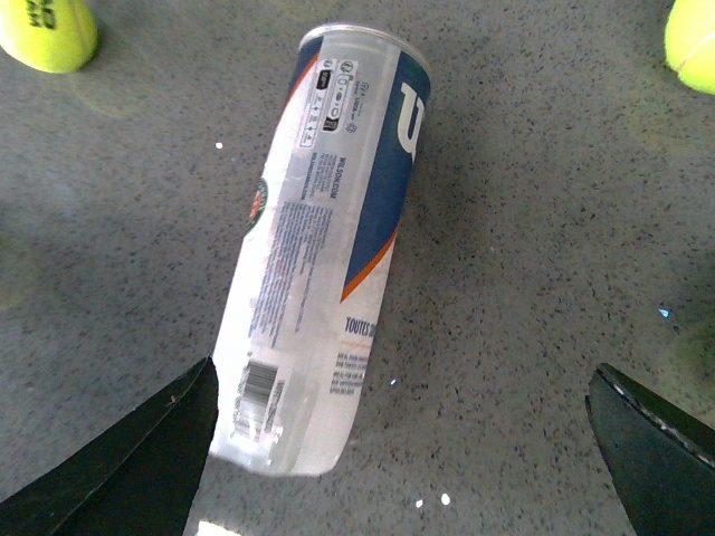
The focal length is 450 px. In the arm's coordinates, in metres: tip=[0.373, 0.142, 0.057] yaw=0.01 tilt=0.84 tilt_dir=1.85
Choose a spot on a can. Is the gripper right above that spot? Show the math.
Can: pixel (325, 247)
Going straight down, the gripper lands at: (449, 387)
Offset right in the image ~ -0.043 m
Offset up in the image ~ 0.057 m
Image right, in the arm's axes = (cos(yaw), sin(yaw)) = (cos(0.01), sin(0.01)) = (1.000, 0.010)
Image up, in the arm's axes = (-sin(yaw), cos(yaw)) = (-0.010, 1.000)
Move = offset right * image right + offset up * image up = -0.043 * (1.000, 0.010) + 0.057 * (-0.010, 1.000) = (-0.044, 0.057) m
New position = tip + move = (0.373, 0.142) + (-0.044, 0.057) = (0.329, 0.199) m
Distance to move = sqrt((-0.044)**2 + 0.057**2) = 0.072 m
Lined up (within 0.02 m)? 0.072 >= 0.02, so no
